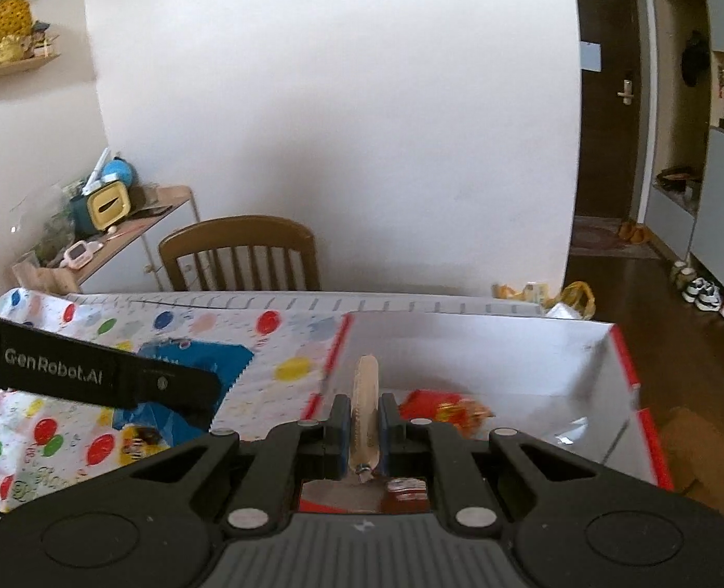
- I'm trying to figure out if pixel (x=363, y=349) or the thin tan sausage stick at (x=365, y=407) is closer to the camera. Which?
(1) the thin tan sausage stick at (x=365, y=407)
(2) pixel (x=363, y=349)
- 1
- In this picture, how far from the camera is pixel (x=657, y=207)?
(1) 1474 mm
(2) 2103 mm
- 2
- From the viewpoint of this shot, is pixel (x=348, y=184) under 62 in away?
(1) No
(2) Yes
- 2
